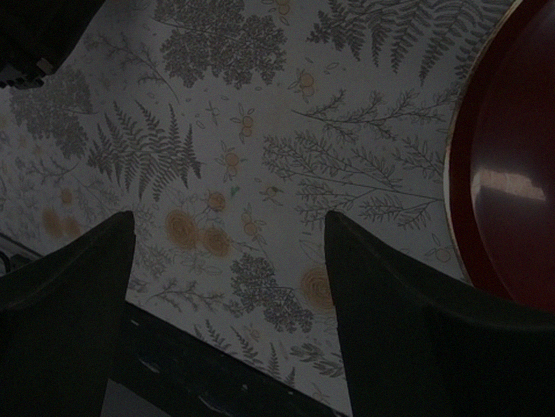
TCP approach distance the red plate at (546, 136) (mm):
91
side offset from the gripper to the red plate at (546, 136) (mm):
right 174
